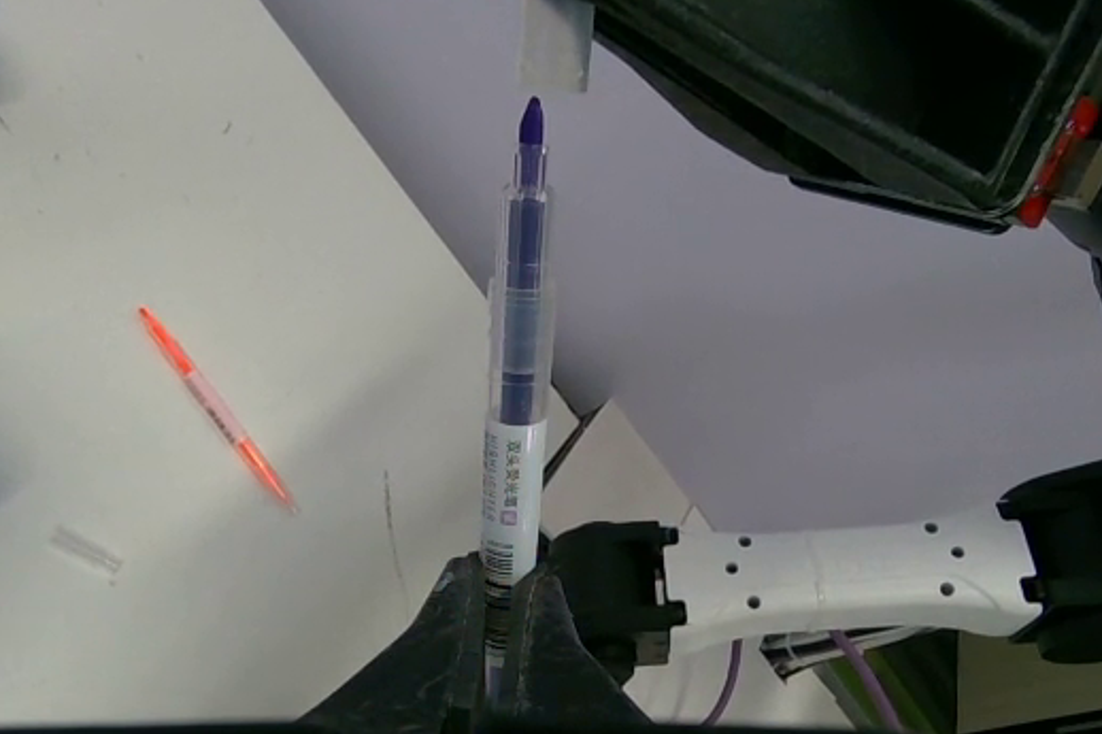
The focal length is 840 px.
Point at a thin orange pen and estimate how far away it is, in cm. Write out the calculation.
Pixel: (192, 379)
Opposite edges: (140, 307), (293, 512)
Span in the image = √((293 - 140)² + (512 - 307)²) = 256 px
Real span ≈ 14.4 cm
Distance from the camera = focal length · real span / span in the image = 840 · 14.4 / 256 = 47.2 cm
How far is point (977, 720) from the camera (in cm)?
308.1
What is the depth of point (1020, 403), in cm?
63.1
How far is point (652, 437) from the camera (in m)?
0.776
